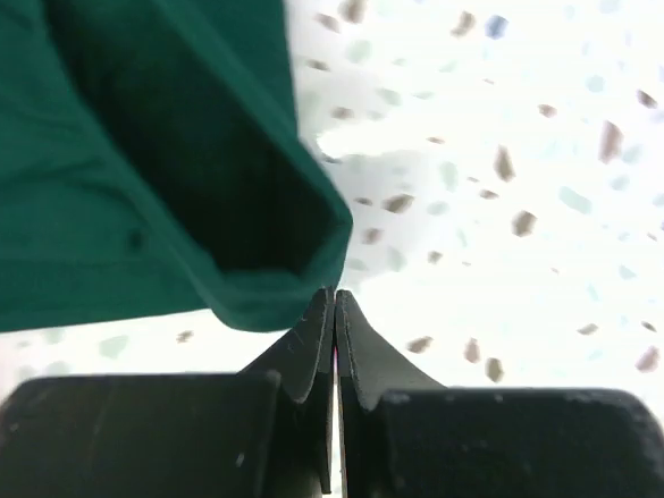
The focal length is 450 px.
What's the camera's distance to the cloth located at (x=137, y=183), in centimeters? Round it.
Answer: 30 cm.
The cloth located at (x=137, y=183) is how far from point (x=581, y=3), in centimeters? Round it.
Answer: 32 cm.
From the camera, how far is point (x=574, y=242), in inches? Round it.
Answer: 12 in.
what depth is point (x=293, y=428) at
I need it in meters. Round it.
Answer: 0.05 m.
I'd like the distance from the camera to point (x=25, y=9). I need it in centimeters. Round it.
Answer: 28 cm.
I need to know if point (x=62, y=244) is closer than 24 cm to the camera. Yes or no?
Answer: No.
